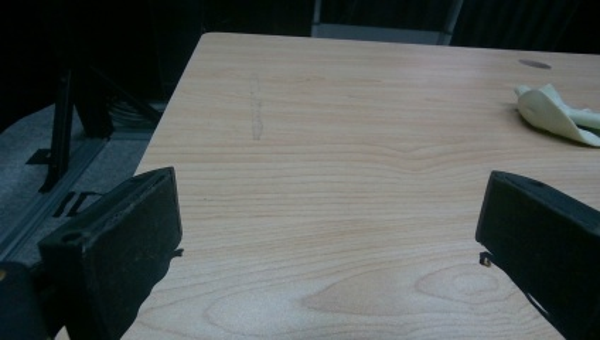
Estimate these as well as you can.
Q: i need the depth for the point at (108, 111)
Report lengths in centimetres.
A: approximately 110.8 centimetres
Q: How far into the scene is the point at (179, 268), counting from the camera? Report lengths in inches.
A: approximately 5.7 inches
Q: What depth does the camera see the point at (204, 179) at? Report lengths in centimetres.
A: approximately 20.0 centimetres
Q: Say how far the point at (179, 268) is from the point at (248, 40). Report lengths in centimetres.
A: approximately 41.8 centimetres
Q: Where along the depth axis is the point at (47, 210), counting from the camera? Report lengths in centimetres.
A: approximately 85.7 centimetres
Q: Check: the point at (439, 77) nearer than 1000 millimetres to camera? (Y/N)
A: Y
